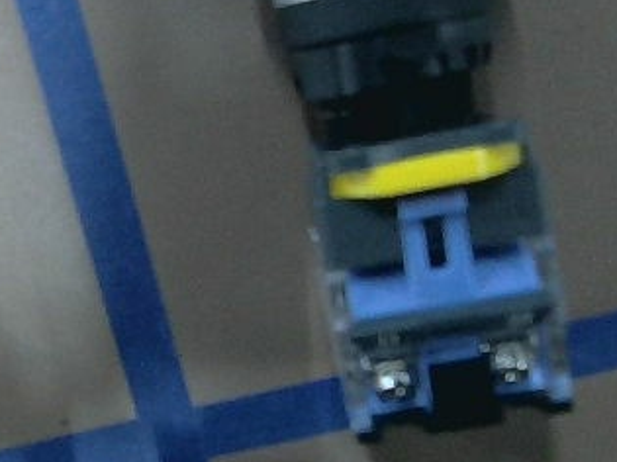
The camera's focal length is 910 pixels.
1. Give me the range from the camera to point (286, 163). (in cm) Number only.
15.0
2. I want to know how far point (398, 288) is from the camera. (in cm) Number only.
12.0
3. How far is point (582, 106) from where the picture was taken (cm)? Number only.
15.2
